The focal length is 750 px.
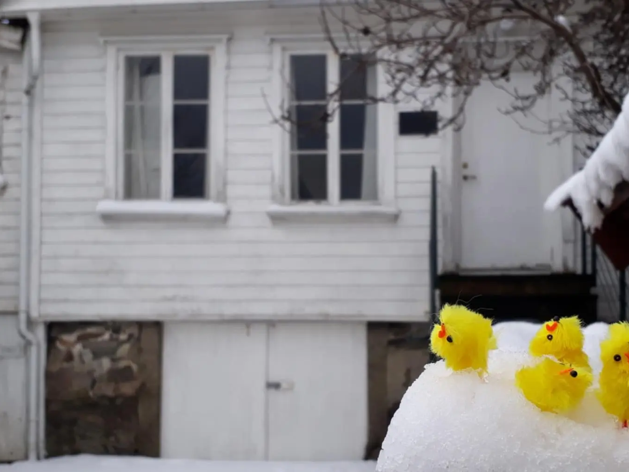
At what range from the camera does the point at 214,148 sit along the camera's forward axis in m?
7.90

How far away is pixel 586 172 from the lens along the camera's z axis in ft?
11.9

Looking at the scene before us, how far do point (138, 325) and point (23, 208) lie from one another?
5.64 feet

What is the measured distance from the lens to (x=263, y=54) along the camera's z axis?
7868mm

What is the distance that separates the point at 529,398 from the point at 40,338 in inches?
308

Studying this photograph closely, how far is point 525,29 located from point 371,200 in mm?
2311

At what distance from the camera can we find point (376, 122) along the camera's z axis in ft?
25.6

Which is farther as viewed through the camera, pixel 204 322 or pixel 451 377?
pixel 204 322

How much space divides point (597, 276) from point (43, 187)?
580 centimetres

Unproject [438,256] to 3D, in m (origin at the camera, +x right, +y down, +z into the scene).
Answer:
(1.25, 0.20, 7.56)

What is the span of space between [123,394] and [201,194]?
2.26 m

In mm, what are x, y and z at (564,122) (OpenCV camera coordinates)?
(2394, -1093, 7100)

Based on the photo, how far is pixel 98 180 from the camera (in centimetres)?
808

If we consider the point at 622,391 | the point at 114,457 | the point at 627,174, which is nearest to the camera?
the point at 622,391

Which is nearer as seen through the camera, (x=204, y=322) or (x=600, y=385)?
(x=600, y=385)

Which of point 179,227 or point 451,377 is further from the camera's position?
point 179,227

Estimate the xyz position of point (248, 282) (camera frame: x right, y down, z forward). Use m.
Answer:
(-0.67, 0.48, 7.77)

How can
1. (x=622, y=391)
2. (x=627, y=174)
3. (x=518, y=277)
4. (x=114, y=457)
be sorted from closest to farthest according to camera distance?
(x=622, y=391), (x=627, y=174), (x=518, y=277), (x=114, y=457)

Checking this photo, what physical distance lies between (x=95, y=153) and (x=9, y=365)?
244 cm

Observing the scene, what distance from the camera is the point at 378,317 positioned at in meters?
7.55

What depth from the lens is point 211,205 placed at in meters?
7.79

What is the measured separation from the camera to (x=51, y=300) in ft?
26.6

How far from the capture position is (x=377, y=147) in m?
7.71
